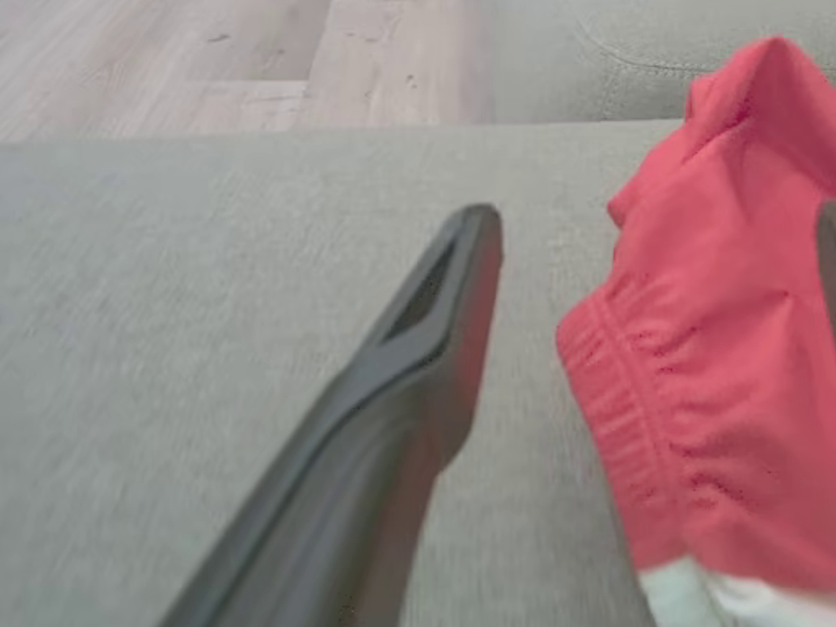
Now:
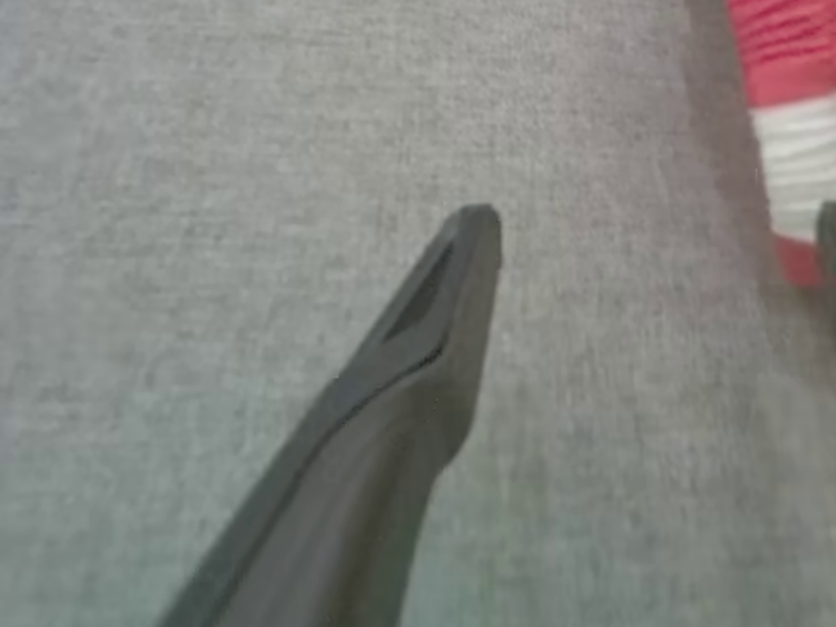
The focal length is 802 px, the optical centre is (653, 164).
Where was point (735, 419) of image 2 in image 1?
out of view
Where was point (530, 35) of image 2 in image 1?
[498, 478]
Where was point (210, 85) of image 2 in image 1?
hidden
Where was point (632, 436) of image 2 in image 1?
out of view
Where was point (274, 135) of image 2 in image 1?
hidden
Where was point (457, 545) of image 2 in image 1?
out of view
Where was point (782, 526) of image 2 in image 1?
out of view
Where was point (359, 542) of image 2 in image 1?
on the gripper
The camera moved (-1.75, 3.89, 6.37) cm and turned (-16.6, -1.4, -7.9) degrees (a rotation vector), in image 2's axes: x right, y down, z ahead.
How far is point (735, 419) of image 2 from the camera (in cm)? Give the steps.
Same point in image 1: out of view, so can't triangulate
Depth by eye ≈ 11.7 cm
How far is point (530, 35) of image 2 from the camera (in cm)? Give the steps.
Same point in image 1: (498, 478)
Lens distortion: small
With the camera's turn undone = (498, 478) rotated by (16.6, 1.4, 7.9) degrees = (504, 210)
Disparity in y = 210 - 35 = 175 px
Pixels from centre = 210 - 164 = 46 px
Depth = (focal length × move down - pixels from centre × move ahead) / disparity = (802 × 3.89 - 46 × 6.37) / 175 = (3119.78 - 293.02) / 175 = 2826.76 / 175 = 16.2 cm
